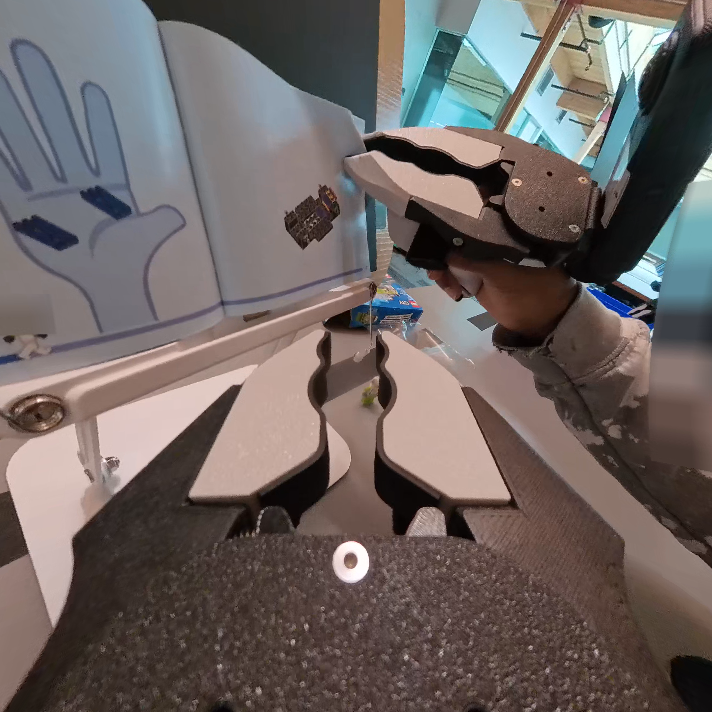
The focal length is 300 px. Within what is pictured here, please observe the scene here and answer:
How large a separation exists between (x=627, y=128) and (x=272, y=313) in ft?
3.906

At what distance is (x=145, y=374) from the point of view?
0.104 metres

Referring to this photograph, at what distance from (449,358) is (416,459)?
0.503m

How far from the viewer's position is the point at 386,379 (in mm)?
98

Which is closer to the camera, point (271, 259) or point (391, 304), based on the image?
point (271, 259)

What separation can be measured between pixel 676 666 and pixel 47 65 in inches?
21.22

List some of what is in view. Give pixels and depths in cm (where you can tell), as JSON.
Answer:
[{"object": "clear plastic bag", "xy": [435, 343]}, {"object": "blue box", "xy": [389, 308], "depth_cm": 51.1}, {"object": "white book stand", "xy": [193, 366], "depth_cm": 11.8}, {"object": "small minifigure", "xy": [369, 393], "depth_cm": 37.1}, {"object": "open instruction booklet", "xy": [250, 154], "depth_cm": 12.7}]

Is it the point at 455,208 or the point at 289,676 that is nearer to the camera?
the point at 289,676

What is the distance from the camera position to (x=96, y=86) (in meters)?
0.084

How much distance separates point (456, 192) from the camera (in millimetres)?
175

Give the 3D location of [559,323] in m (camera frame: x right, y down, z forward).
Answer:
(0.150, -0.024, 0.220)

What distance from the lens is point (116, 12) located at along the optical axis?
0.279ft

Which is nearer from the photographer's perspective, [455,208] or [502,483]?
[502,483]

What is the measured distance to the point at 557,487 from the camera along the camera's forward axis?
6.6 cm

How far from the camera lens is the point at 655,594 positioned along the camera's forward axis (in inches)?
12.69

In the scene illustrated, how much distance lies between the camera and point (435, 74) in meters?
4.947

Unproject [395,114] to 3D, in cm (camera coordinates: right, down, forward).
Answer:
(3.0, -18.4, 22.8)

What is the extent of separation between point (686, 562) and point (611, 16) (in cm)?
593.3
